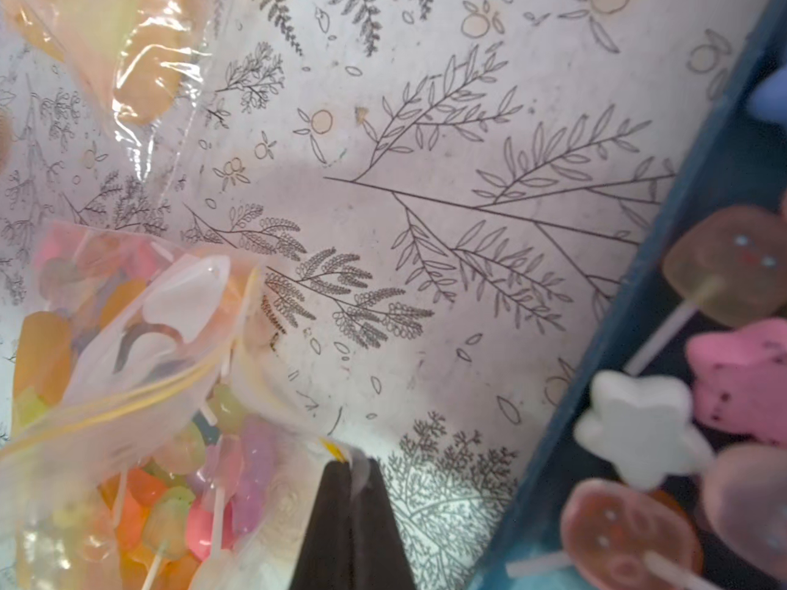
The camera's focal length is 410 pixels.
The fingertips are 3.7 cm off the table.
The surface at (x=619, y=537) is 2.0 cm above the table.
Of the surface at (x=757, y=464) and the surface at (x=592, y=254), the surface at (x=757, y=464) is higher.
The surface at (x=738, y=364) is 1.9 cm above the table.
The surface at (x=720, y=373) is 1.9 cm above the table.
